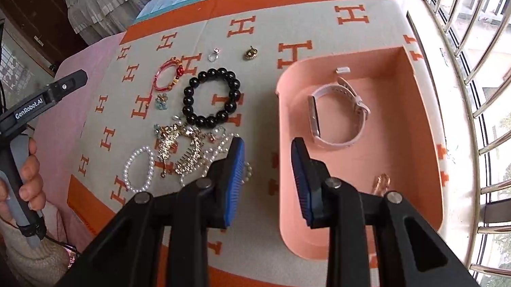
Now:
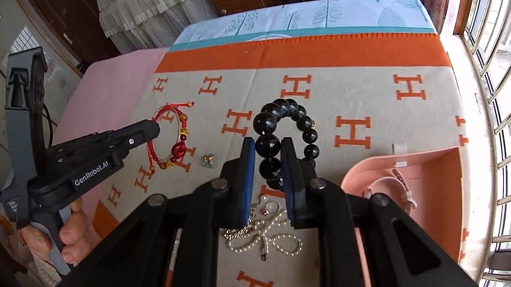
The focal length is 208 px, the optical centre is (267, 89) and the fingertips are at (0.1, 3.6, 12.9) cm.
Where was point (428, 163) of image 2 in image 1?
[378, 76]
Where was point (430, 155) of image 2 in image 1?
[373, 58]
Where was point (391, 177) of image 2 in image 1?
[336, 84]
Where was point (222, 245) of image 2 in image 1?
[177, 186]
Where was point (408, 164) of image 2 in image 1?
[352, 71]
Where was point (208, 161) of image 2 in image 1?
[162, 103]
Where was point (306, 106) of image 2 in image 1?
[250, 39]
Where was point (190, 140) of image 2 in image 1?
[148, 90]
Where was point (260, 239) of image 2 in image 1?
[209, 168]
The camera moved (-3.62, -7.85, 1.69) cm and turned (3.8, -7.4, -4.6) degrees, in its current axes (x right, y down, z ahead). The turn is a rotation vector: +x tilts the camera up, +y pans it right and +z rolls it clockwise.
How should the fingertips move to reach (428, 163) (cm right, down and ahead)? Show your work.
In image 1: (378, 76)
Lens distortion: too large to triangulate
Estimated depth ≈ 16.9 cm
Right of the camera ≈ 18.0 cm
Down from the camera ≈ 8.2 cm
From the fingertips = (right, down, depth) - fingertips = (18.0, 8.2, 16.9) - (0.1, 3.6, 12.9) = (17.9, 4.6, 4.0) cm
Between the fingers? no
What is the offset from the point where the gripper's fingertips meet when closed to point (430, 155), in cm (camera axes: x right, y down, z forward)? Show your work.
In image 1: (373, 58)
Lens distortion: too large to triangulate
Estimated depth ≈ 15.6 cm
Right of the camera ≈ 16.8 cm
Down from the camera ≈ 6.8 cm
From the fingertips = (right, down, depth) - fingertips = (16.8, 6.8, 15.6) - (0.1, 3.6, 12.9) = (16.7, 3.2, 2.7) cm
Between the fingers? no
